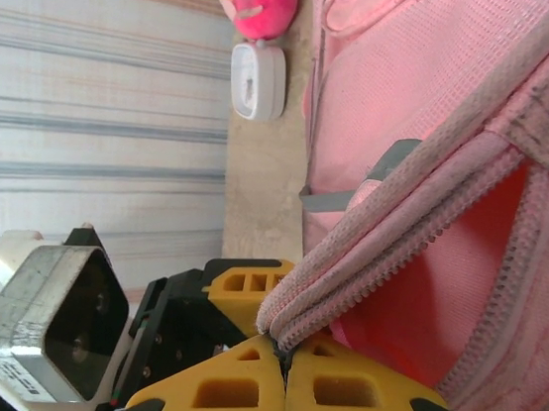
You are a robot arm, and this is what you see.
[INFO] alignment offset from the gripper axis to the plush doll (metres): 0.03 left, 0.09 up
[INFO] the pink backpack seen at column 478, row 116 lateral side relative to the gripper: right
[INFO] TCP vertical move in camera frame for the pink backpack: up
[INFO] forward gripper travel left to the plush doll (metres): 0.40
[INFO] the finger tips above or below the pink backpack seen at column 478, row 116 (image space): below
